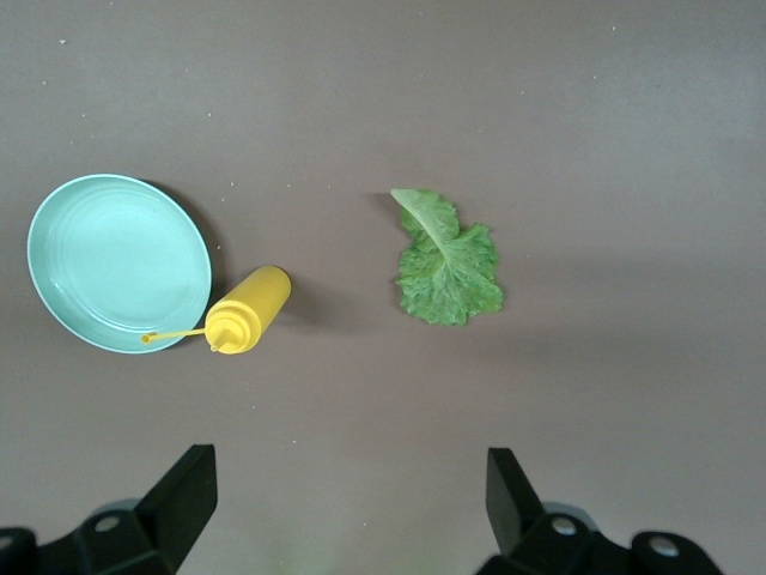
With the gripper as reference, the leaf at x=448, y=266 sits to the right.
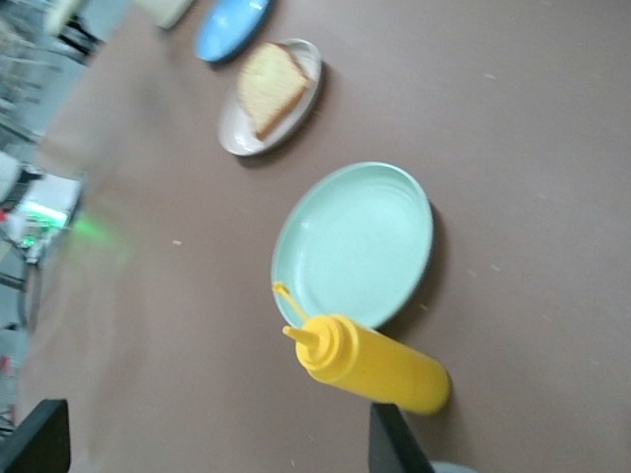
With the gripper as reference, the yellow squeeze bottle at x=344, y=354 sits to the right.
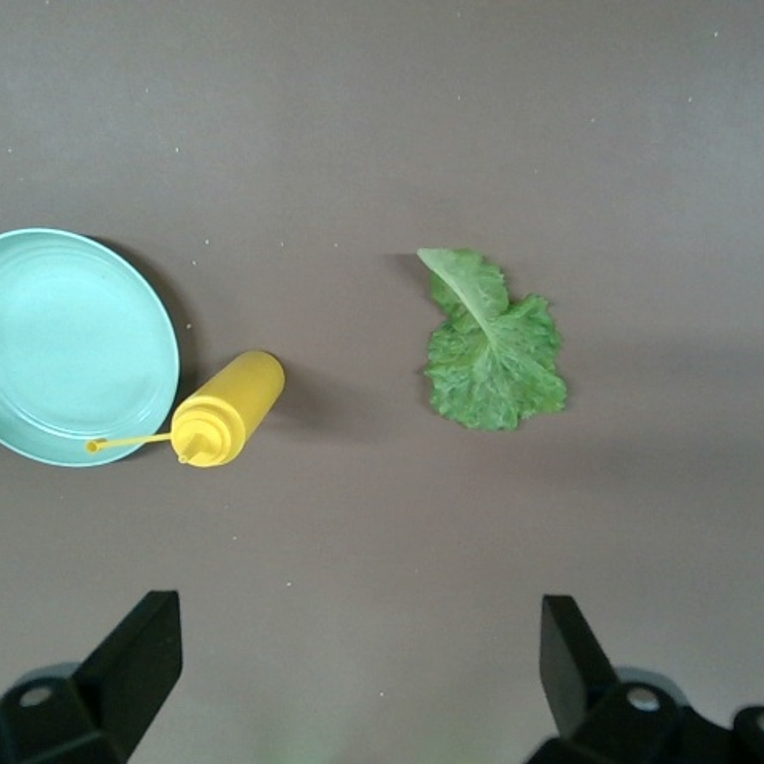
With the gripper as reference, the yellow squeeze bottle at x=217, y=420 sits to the left.
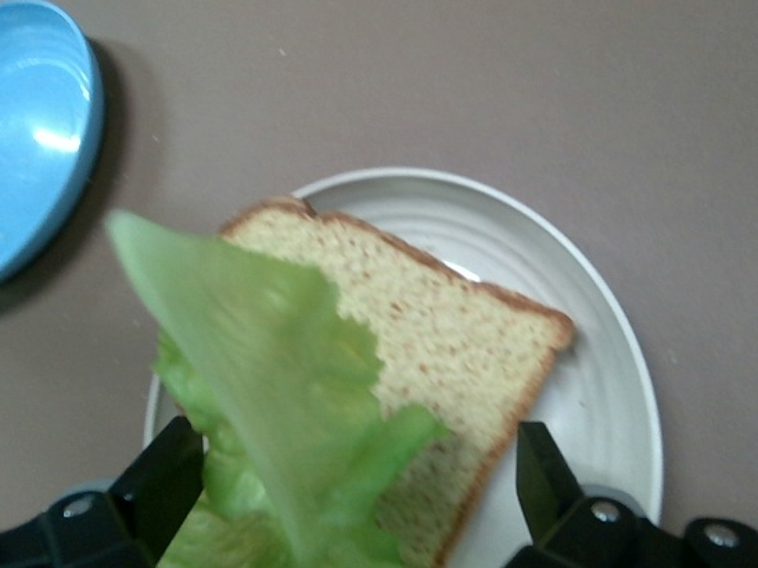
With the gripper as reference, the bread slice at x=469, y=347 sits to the right.
